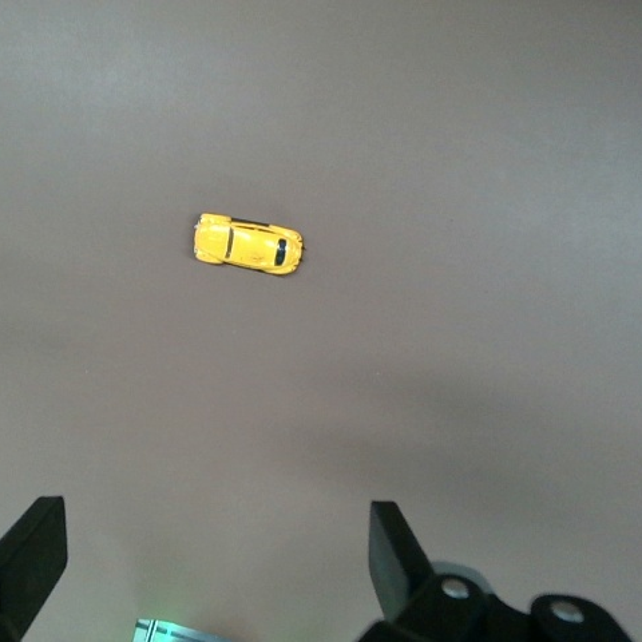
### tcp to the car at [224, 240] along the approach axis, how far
About 0.354 metres along the axis.

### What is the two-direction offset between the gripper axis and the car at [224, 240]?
Go 0.017 metres left and 0.100 metres up.

